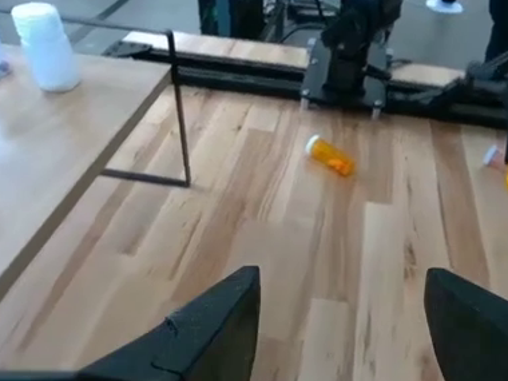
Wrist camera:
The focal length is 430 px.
The true width of the small white bottle @ column 51, row 60 is 3.3 cm.
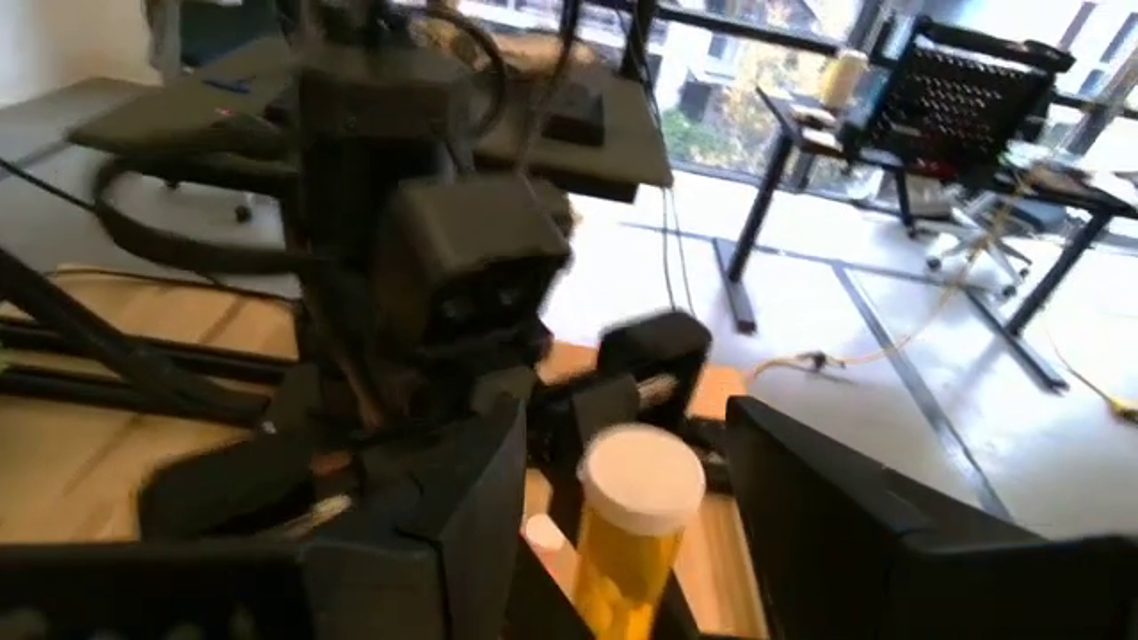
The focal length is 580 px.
The true width of the white cap @ column 642, row 470 is 2.6 cm.
